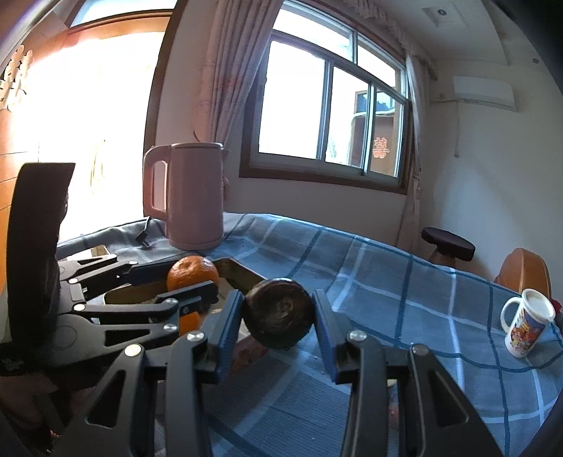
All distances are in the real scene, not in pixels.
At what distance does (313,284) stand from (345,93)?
174.8 cm

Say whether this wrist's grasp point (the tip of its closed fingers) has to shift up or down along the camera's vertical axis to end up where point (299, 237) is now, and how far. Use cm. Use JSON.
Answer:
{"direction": "up", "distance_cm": 4.3}

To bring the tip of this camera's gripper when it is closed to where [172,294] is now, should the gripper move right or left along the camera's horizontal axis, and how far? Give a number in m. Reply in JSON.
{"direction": "left", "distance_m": 0.070}

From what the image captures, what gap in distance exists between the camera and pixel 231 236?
0.517m

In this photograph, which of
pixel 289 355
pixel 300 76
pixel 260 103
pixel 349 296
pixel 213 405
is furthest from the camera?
pixel 300 76

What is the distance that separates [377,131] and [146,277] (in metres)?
2.226

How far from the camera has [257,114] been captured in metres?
1.103

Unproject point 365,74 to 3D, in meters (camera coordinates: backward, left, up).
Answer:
(-1.327, -0.782, 1.443)

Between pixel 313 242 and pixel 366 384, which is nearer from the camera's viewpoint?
pixel 366 384

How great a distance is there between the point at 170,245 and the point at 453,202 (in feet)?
8.688

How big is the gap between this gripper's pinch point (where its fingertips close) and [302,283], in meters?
0.242

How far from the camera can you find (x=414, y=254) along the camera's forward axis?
216.1 cm

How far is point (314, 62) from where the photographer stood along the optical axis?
3.900 ft

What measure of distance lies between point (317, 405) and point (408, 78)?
269.3 cm

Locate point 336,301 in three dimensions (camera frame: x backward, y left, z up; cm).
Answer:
(-30.9, -9.4, -9.2)

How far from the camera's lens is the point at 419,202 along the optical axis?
2039 millimetres

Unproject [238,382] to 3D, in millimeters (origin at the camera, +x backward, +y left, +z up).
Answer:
(-174, 36, -137)

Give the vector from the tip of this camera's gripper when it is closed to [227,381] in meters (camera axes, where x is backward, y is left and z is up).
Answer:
(-0.043, 0.047, -0.100)

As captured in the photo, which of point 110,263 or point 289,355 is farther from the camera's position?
point 289,355

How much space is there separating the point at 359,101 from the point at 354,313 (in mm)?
1915

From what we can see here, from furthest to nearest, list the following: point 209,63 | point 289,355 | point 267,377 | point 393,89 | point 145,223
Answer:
point 393,89
point 209,63
point 145,223
point 289,355
point 267,377

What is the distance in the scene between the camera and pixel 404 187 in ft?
6.653

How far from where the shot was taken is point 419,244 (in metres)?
2.111

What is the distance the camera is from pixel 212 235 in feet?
1.526

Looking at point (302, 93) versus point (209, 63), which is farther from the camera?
point (302, 93)

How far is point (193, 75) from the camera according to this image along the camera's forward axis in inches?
32.94

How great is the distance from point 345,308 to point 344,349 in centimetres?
24.2
